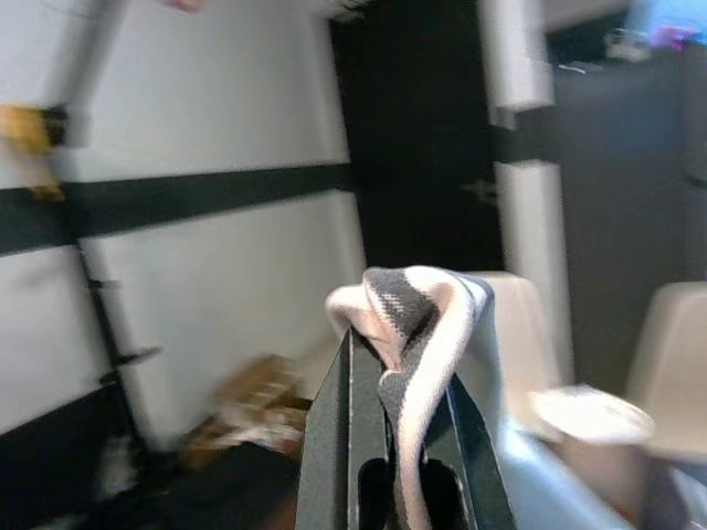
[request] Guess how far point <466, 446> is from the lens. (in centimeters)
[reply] 6.6 centimeters
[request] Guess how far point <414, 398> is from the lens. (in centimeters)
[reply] 7.0 centimeters
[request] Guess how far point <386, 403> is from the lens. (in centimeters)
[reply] 7.4 centimeters
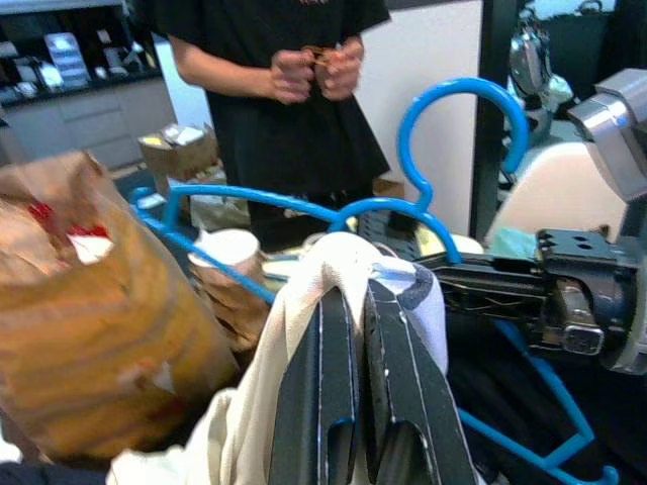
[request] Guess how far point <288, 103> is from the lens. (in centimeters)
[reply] 82.8 centimeters
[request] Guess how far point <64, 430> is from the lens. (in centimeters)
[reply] 34.1 centimeters
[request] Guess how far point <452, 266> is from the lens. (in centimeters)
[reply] 19.8 centimeters
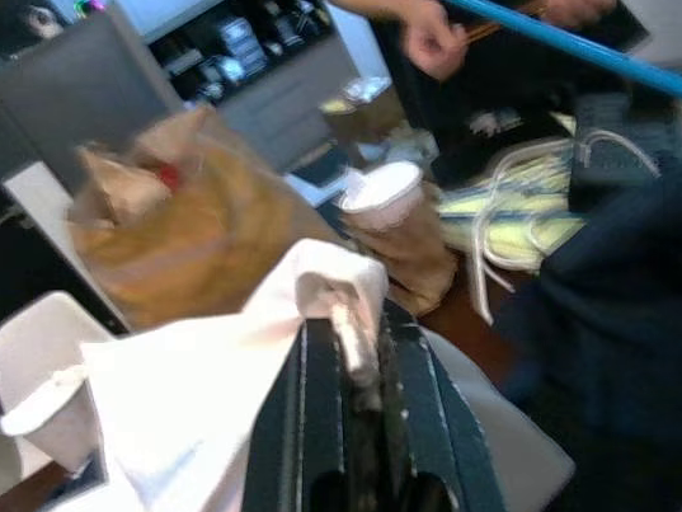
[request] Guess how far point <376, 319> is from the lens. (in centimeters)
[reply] 9.4 centimeters
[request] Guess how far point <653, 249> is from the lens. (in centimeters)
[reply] 25.1 centimeters
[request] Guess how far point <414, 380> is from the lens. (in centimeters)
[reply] 8.0 centimeters
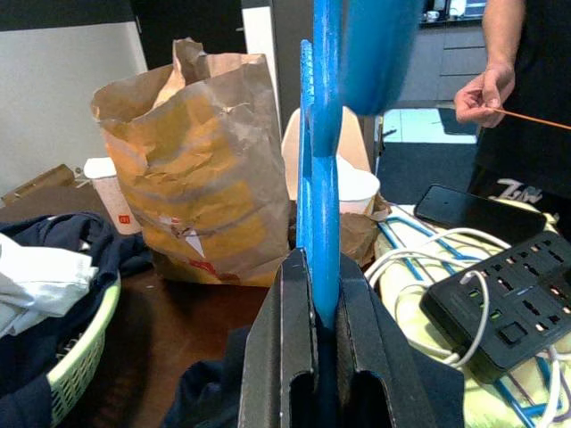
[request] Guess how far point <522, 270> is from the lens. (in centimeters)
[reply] 34.4 centimeters
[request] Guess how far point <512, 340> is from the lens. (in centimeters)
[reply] 29.1 centimeters
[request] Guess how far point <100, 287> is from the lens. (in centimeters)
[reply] 36.0 centimeters
